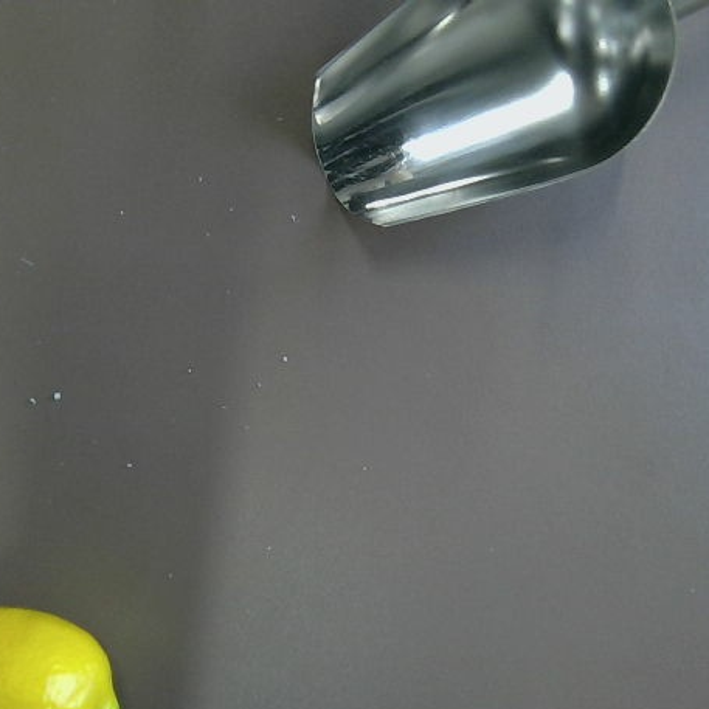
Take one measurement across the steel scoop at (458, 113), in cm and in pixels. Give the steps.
Physical size ≈ 13.9 cm
Edges: (312, 113), (655, 113)
Apparent size = 655 - 312 = 343 px
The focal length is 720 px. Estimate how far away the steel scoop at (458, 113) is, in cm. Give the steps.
Depth = focal length × physical size / apparent size = 720 × 13.9 / 343 = 29.2 cm
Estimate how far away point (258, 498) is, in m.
0.33
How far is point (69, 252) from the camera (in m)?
0.32
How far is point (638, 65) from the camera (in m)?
0.29
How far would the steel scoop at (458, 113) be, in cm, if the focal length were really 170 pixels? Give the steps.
Depth = focal length × physical size / apparent size = 170 × 13.9 / 343 = 6.9 cm
